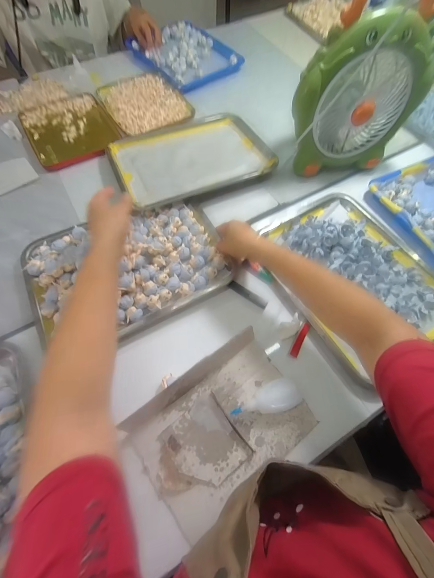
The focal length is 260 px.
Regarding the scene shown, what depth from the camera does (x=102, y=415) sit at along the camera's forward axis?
0.270 meters

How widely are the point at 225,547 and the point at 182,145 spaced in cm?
72.7

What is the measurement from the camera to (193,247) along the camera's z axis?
49.0 cm

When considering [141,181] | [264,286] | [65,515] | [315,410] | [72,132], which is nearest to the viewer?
[65,515]

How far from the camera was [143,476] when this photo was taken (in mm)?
353

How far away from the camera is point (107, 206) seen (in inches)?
14.68

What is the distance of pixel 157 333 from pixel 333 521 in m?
0.341

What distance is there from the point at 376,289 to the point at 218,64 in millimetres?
807

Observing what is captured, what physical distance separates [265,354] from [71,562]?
315 mm

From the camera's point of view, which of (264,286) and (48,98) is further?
(48,98)

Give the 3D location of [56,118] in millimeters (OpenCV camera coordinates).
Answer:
(-427, -457, 712)

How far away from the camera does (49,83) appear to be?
781 mm

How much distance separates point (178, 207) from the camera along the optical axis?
1.808 feet

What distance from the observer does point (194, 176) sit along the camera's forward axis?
23.41 inches

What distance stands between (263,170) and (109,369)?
0.505m

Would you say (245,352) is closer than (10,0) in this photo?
Yes

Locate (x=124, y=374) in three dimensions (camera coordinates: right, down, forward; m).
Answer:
(-0.157, 0.147, 0.449)

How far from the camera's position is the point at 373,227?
53.1 cm

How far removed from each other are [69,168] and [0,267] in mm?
283

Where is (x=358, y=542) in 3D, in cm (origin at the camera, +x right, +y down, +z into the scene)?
(11.3, 20.3, 20.1)

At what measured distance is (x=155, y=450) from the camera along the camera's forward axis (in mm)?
367

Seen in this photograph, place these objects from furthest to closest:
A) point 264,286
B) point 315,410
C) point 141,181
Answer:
point 141,181, point 264,286, point 315,410

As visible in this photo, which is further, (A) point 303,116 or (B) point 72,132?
(B) point 72,132
